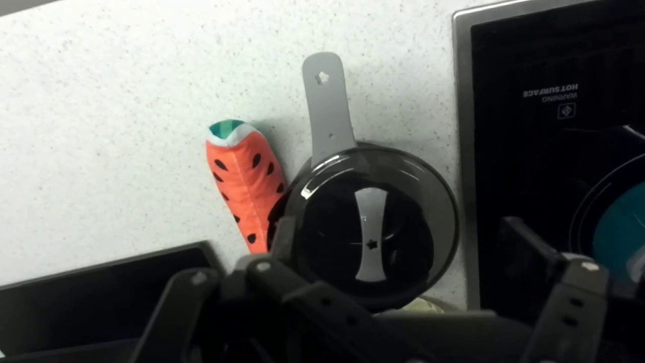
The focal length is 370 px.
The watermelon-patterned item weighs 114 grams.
Could you check if the watermelon toy at column 247, row 186 is closer to the camera than 0.4 m?
Answer: Yes
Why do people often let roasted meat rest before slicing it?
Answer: Resting helps the meat keep more of its juices when it is cut.
What distance is the spot at pixel column 224, row 114 from the camera at in m?
Answer: 0.298 m
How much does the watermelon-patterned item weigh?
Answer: 114 grams
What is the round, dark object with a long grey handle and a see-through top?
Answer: A pot with a lid
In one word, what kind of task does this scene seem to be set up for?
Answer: Cooking
Could you check which is nearer to the camera, the spot at pixel column 448, row 316 or the spot at pixel column 78, row 63?
Answer: The spot at pixel column 448, row 316
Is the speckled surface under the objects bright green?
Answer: No, it's white.
Judging from the image, how far is the watermelon toy at column 247, row 186 from the spot at pixel column 67, row 87 in m?
Answer: 0.185 m
